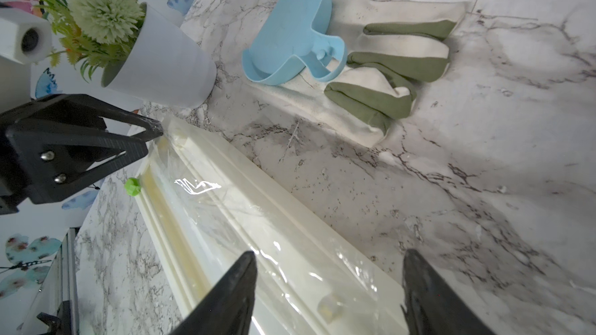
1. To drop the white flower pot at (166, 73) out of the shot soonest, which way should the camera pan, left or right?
right
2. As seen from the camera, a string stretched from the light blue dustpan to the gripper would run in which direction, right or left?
right
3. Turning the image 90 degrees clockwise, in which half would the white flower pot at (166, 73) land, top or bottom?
top
